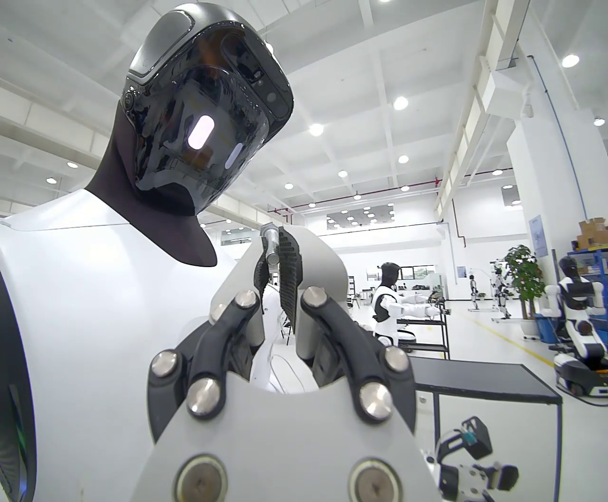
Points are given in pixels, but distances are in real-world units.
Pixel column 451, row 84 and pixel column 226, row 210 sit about 5.92 m from each other.
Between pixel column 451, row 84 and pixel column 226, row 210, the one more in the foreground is pixel column 451, row 84.
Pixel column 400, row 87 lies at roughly 3.84 m from the camera.
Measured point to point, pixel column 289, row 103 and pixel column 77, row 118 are 5.26 m apart.
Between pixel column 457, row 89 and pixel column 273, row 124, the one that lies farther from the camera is pixel column 457, row 89.
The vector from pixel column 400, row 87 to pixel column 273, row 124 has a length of 4.82 m.
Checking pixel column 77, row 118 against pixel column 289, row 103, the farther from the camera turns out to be pixel column 77, row 118.
